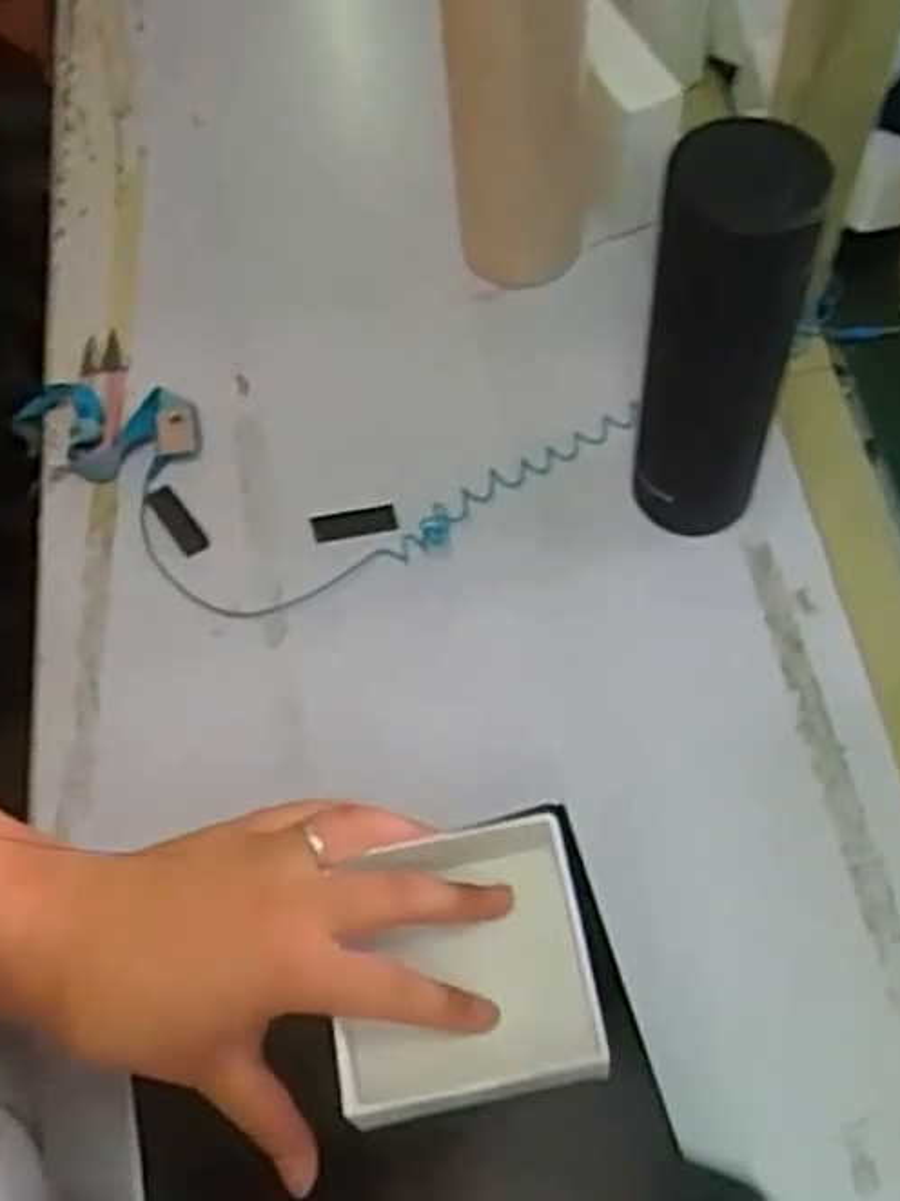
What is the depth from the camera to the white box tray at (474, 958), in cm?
42.1
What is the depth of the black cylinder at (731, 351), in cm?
53.0
